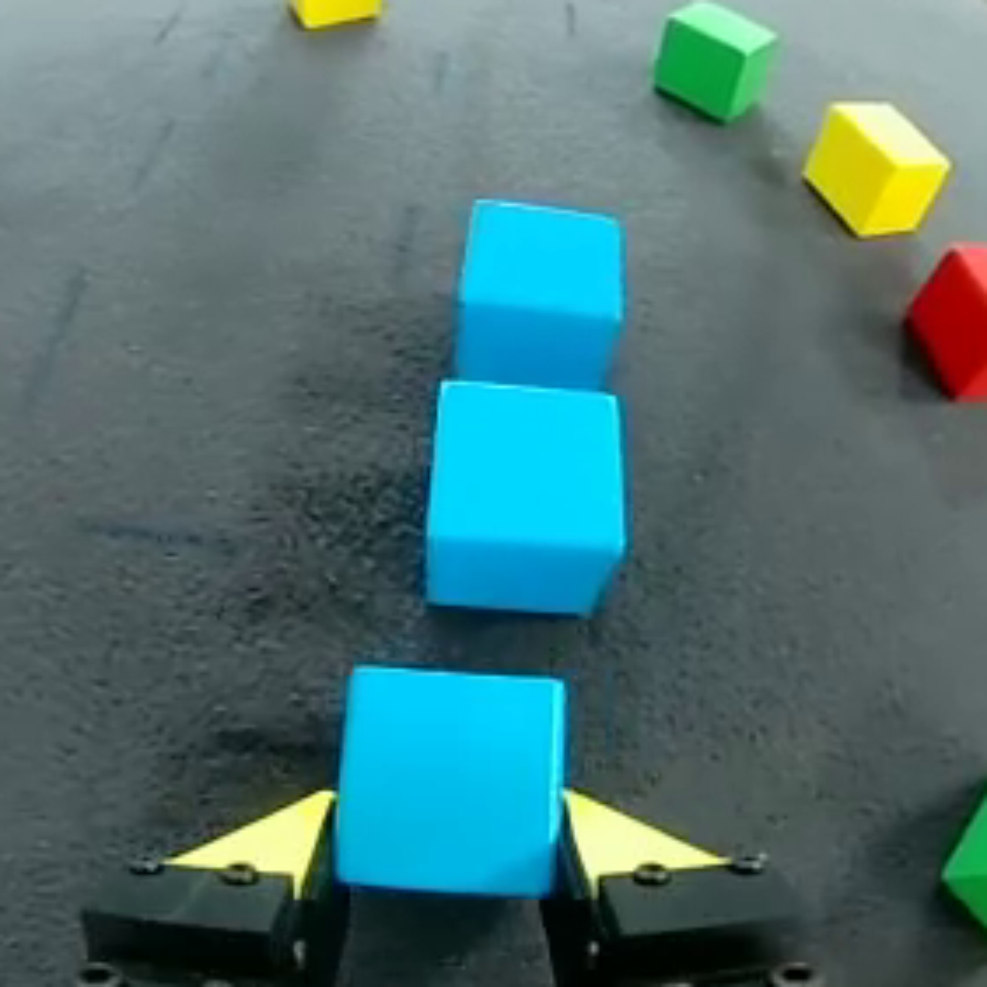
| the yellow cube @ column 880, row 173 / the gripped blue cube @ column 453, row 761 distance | 7.8 inches |
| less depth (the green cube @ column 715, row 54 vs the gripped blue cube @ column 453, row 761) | The gripped blue cube |
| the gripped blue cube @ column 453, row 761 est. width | 1.2 inches |
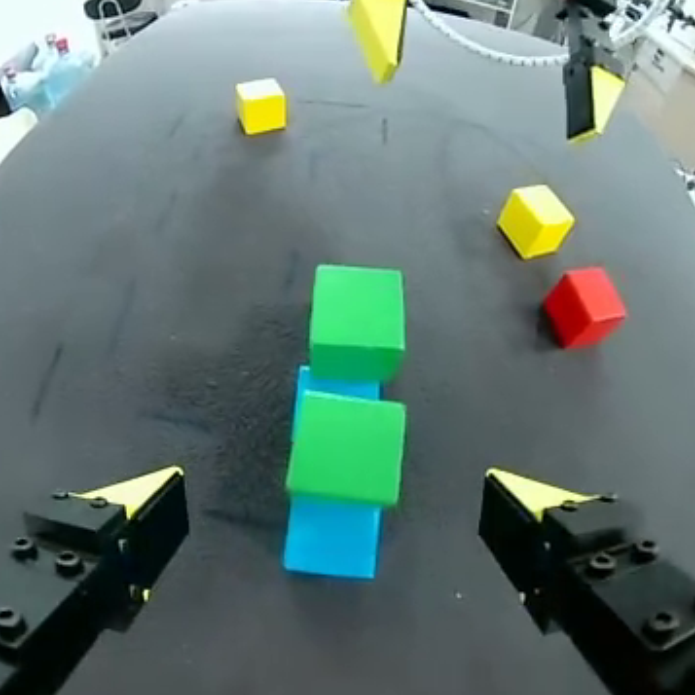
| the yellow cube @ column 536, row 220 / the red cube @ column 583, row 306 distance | 2.3 inches |
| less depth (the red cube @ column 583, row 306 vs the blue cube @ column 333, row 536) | The blue cube |
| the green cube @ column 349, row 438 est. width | 1.2 inches |
